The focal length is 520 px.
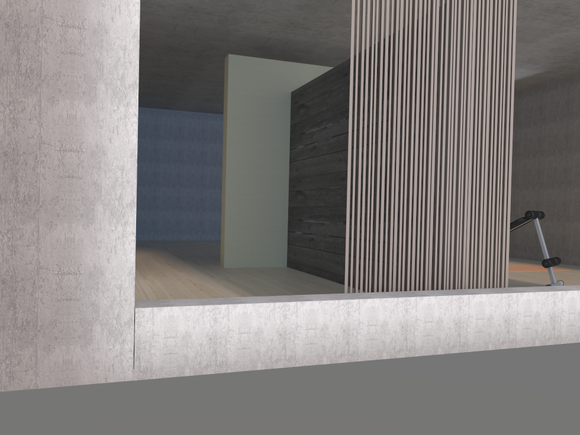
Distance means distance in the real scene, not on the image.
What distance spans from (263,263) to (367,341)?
380 cm

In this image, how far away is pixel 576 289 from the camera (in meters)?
3.15

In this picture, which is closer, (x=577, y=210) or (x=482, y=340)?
(x=482, y=340)

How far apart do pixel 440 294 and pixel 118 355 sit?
167 centimetres

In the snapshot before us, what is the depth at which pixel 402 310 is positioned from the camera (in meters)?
2.70

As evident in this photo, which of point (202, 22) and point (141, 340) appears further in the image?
point (202, 22)

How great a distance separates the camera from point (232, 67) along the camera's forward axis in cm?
618

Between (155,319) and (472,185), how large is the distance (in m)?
1.97

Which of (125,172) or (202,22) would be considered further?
(202,22)

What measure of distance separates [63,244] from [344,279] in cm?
325

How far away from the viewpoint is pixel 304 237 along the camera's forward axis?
5.95 metres

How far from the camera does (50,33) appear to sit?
2089mm

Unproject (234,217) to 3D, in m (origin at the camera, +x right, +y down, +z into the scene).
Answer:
(-0.66, 0.00, 6.22)

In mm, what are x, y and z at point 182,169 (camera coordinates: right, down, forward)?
(-2297, -1025, 11205)

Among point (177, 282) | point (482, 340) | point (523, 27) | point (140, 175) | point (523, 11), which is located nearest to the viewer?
point (482, 340)

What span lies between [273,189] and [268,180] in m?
0.13

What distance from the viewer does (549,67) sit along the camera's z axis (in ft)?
24.0

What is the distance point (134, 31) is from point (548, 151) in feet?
24.6

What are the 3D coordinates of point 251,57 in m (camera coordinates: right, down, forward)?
(-0.46, -1.90, 6.26)

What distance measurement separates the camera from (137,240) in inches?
427

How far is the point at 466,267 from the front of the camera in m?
3.09

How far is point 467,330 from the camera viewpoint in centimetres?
284

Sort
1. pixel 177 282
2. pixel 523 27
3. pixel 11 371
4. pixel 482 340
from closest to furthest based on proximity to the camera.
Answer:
pixel 11 371
pixel 482 340
pixel 177 282
pixel 523 27
